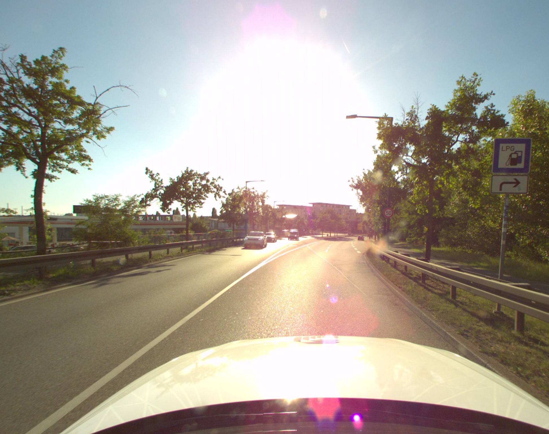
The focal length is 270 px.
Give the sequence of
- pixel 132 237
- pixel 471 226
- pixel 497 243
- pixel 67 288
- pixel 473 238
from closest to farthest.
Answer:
pixel 67 288, pixel 497 243, pixel 473 238, pixel 471 226, pixel 132 237

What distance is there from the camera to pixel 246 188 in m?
48.2

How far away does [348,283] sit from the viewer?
816 centimetres

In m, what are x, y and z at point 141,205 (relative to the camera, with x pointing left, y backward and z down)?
(8.75, -19.94, -0.68)

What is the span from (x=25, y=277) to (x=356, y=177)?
1891cm

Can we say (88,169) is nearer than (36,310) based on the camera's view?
No

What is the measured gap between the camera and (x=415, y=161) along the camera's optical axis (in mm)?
8003

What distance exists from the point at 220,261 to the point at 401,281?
31.0 ft

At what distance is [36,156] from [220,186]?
1323 centimetres

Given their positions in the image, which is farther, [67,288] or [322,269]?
[322,269]

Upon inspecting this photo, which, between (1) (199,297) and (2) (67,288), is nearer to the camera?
(1) (199,297)

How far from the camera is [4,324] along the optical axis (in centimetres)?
502

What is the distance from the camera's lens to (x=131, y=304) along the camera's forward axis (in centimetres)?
611

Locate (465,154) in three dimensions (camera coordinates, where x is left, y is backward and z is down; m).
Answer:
(-5.68, -7.50, -1.84)

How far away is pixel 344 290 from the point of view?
720cm

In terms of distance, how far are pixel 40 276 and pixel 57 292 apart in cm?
189

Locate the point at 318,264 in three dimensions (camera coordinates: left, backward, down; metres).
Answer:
(-2.29, -13.65, 2.38)

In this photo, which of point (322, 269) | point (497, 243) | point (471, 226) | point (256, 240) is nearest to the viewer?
point (322, 269)

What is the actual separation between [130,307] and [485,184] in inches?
617

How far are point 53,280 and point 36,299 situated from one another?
1.69 m

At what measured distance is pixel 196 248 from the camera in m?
22.9

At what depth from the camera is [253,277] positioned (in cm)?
956

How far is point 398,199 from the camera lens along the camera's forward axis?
16.9 meters
